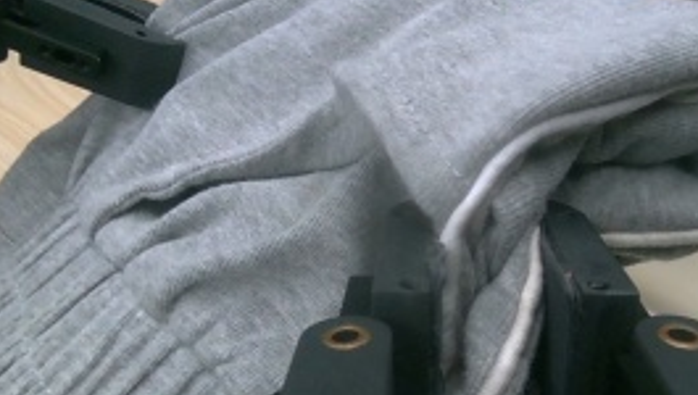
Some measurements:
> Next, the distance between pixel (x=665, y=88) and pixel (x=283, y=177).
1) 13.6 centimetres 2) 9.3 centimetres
2
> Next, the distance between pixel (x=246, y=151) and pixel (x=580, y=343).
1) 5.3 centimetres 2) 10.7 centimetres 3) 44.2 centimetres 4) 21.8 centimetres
2
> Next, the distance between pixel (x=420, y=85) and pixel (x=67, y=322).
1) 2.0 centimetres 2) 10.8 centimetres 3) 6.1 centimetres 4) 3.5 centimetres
2
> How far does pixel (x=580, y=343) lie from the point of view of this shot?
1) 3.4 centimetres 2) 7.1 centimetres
2
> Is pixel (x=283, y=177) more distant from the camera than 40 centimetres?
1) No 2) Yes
1
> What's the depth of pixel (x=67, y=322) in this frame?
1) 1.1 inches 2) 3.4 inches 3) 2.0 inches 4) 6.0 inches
4
